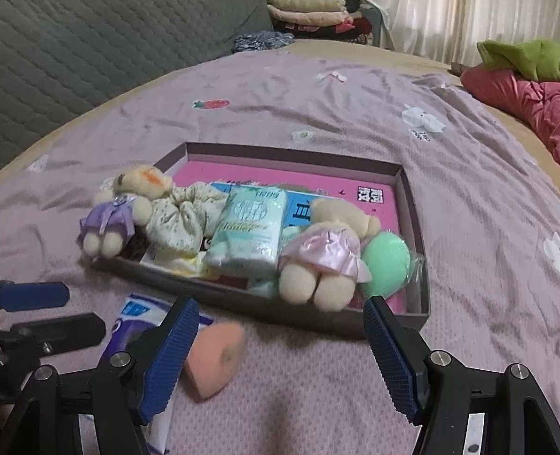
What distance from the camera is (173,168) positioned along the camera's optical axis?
36.8cm

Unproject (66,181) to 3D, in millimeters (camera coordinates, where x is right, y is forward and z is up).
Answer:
(-318, 342, 67)

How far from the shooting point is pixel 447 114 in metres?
0.530

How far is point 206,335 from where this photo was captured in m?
0.173

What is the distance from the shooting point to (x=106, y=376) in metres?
0.063

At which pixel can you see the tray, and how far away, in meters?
[420, 231], 0.231 meters

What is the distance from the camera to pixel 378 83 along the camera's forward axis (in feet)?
2.185

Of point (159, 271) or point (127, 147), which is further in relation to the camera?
point (127, 147)

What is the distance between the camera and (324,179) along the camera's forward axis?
0.353m

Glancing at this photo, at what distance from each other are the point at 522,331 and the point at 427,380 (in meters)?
0.217

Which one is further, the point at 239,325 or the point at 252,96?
the point at 252,96

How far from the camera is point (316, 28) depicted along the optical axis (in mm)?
1485

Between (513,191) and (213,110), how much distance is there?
547mm

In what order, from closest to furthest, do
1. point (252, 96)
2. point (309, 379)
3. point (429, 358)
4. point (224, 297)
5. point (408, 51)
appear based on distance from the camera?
point (429, 358) < point (309, 379) < point (224, 297) < point (252, 96) < point (408, 51)

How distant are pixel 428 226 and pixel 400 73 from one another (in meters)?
0.757

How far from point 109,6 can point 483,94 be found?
1204mm

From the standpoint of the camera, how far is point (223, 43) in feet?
3.613

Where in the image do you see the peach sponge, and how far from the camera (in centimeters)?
(213, 365), 16.3 centimeters

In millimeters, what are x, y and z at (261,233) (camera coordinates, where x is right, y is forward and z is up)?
(-13, 199, -4)
